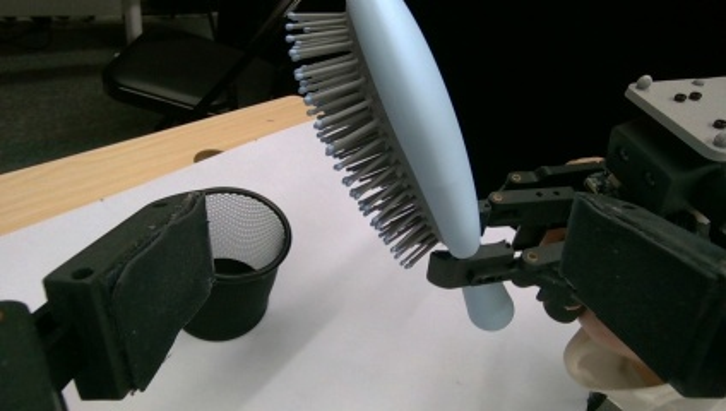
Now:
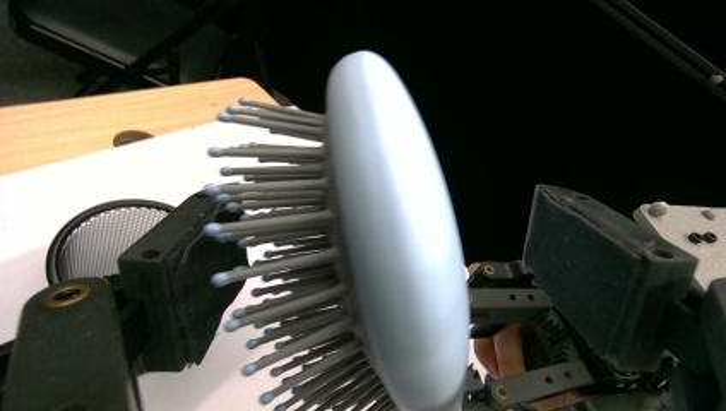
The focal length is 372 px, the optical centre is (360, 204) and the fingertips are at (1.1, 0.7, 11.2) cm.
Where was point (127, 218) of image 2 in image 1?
[214, 203]
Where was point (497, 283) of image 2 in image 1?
[524, 186]
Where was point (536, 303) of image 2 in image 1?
[562, 197]
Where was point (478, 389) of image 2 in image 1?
[512, 261]
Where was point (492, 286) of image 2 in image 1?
[519, 188]
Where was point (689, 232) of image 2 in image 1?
[674, 94]
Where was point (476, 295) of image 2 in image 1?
[505, 194]
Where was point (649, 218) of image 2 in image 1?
[638, 92]
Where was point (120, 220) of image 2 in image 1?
[210, 204]
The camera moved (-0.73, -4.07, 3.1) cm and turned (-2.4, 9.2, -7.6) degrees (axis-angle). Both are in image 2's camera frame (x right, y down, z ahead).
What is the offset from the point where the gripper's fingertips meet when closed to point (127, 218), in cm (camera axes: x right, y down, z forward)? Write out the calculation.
In image 1: (214, 203)
Lens distortion: small
Without the rotation = (214, 203) rotated by (2.4, -9.2, 7.6) degrees = (142, 162)
Shift in y = 162 - 218 = -56 px
Pixels from centre = 162 - 204 = -42 px
Depth = (focal length * move down - pixels from centre * move ahead) / shift = (372 * (-4.07) - (-42) * 3.1) / (-56) = (-1514.04 - (-130.2)) / (-56) = -1383.84 / (-56) = 24.7 cm
Right of the camera ≈ -15.7 cm
Down from the camera ≈ 0.9 cm
Offset = (right, down, depth) - fingertips = (-15.7, 0.9, 24.7) - (1.1, 0.7, 11.2) = (-16.8, 0.2, 13.5) cm
Between the fingers? no
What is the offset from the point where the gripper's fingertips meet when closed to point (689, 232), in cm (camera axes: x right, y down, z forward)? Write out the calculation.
In image 1: (674, 94)
Lens distortion: small
Without the rotation = (674, 94) rotated by (2.4, -9.2, 7.6) degrees = (597, 125)
Shift in y = 125 - 232 = -107 px
Pixels from centre = 125 - 204 = -79 px
Depth = (focal length * move down - pixels from centre * move ahead) / shift = (372 * (-4.07) - (-79) * 3.1) / (-107) = (-1514.04 - (-244.9)) / (-107) = -1269.14 / (-107) = 11.9 cm
Right of the camera = (x - centre x) * depth / focal length = (689 - 360) * 11.9 / 372 = 10.5 cm
Down from the camera = (y - centre y) * depth / focal length = (232 - 204) * 11.9 / 372 = 0.9 cm
Offset = (right, down, depth) - fingertips = (10.5, 0.9, 11.9) - (1.1, 0.7, 11.2) = (9.4, 0.2, 0.7) cm
Between the fingers? no
